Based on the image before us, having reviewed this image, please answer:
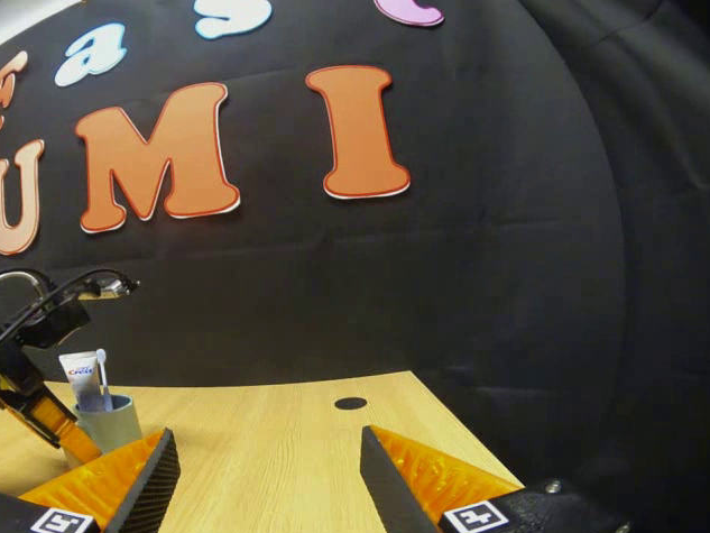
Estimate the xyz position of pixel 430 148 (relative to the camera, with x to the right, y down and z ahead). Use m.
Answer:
(0.147, -0.239, 0.619)

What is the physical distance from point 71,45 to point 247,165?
2.351ft

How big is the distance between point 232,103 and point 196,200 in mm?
226

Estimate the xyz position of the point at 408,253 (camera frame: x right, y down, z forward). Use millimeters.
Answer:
(97, -27, 636)

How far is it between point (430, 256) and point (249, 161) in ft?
1.228

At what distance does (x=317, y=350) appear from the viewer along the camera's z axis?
650mm

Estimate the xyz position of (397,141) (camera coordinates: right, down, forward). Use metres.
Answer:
(0.087, -0.251, 0.615)

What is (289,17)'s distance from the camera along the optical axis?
587 mm

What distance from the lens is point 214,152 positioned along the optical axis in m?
0.595

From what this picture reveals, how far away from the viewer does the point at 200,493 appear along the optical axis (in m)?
0.270

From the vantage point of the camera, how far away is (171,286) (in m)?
0.619

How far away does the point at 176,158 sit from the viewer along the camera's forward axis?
1.939 feet

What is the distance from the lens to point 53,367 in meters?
0.606

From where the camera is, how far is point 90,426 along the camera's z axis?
0.274 metres

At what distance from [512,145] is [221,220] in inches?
22.92

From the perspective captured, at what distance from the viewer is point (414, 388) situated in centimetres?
56.3

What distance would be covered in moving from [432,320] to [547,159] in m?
0.436

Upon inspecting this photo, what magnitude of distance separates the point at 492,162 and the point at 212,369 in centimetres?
70.7
